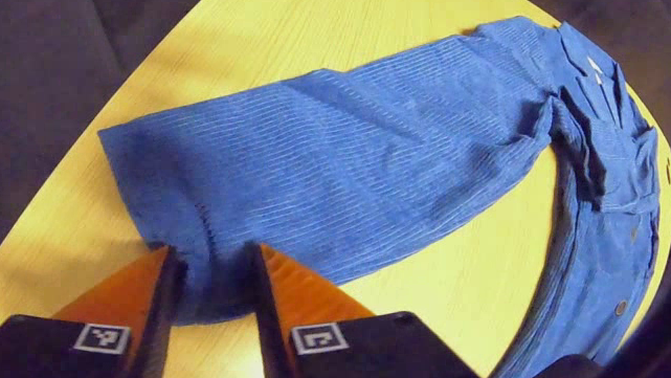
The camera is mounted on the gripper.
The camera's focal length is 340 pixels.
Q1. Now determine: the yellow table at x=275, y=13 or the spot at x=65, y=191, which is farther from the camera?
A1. the yellow table at x=275, y=13

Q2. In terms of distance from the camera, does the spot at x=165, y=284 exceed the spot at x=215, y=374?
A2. no

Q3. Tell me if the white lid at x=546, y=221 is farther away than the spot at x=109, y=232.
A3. not in this picture

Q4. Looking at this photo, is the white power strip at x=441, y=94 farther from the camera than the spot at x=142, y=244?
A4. no white power strip in view

